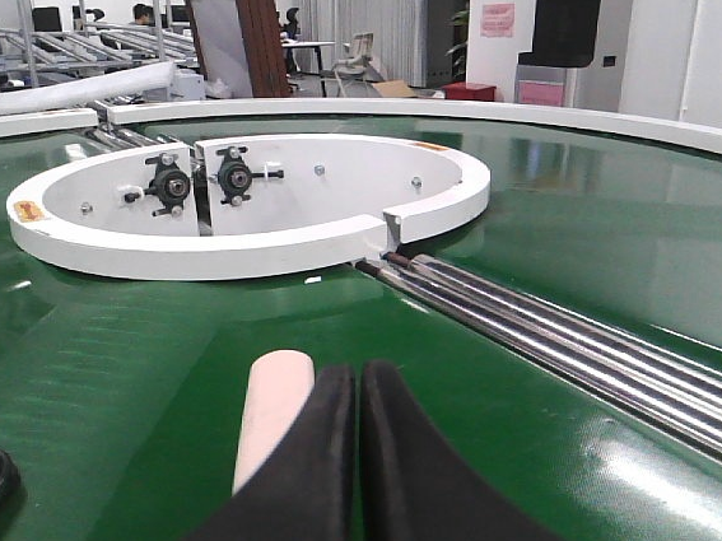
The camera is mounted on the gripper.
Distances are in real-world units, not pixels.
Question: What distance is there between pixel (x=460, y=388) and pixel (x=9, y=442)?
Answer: 0.296m

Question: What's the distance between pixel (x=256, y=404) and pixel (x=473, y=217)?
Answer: 0.501m

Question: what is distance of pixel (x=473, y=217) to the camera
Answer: 0.782m

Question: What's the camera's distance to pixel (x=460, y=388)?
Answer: 0.451m

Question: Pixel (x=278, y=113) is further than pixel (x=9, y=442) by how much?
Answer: 1.277m

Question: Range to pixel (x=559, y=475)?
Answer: 0.369m

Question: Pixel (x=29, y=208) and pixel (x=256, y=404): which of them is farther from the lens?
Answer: pixel (x=29, y=208)

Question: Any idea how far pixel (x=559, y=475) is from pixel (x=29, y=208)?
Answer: 0.639m

